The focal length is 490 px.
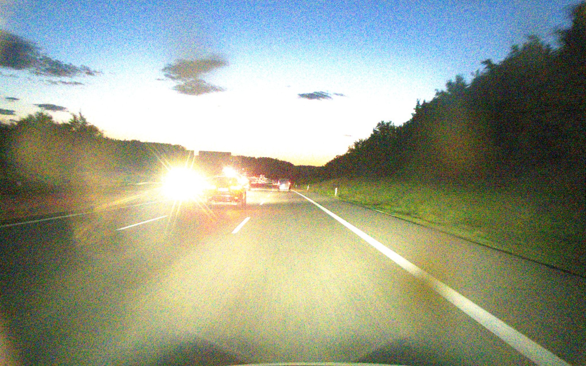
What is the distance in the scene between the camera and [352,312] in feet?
19.1

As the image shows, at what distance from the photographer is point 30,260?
928 centimetres

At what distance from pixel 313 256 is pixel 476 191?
1954cm

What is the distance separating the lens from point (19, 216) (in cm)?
1812

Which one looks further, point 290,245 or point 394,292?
point 290,245

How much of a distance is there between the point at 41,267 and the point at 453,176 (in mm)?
30196

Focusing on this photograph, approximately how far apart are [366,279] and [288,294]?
1648 millimetres

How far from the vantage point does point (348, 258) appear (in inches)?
396

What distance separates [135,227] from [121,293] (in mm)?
9109

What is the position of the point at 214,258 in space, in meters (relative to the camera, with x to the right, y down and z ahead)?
(-1.65, 1.48, 9.79)

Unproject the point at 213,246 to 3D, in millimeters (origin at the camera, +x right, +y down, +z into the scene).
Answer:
(-1958, 1485, 11470)

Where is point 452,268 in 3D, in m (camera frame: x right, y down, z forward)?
(2.83, 1.54, 9.00)

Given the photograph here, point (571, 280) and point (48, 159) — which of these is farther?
point (48, 159)

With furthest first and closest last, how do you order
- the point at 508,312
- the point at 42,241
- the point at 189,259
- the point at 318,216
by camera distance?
the point at 318,216 > the point at 42,241 > the point at 189,259 > the point at 508,312

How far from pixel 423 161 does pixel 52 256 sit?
37743 millimetres

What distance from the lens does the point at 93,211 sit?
75.2 feet

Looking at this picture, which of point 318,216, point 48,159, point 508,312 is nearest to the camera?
point 508,312

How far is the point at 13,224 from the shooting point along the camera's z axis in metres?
16.0

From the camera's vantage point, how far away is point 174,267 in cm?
871

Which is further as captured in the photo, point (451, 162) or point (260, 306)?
point (451, 162)

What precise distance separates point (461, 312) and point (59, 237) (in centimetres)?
1066

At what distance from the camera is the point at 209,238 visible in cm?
1327

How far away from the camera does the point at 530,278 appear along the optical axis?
8159 mm
